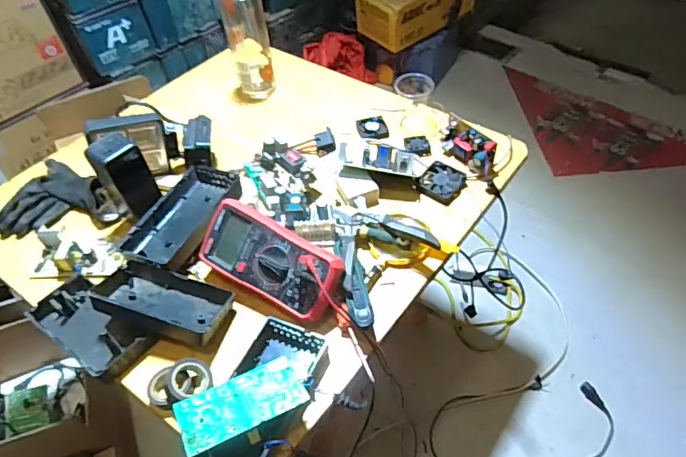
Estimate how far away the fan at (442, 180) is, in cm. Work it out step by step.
Edge pixels: (423, 172), (460, 193)
Physical span: about 6.4 cm
Apparent span = sqrt((460 - 423)^2 + (193 - 172)^2) = 43 px
Focal length: about 480 px
Depth = focal length * physical span / apparent span = 480 * 6.4 / 43 = 71.4 cm
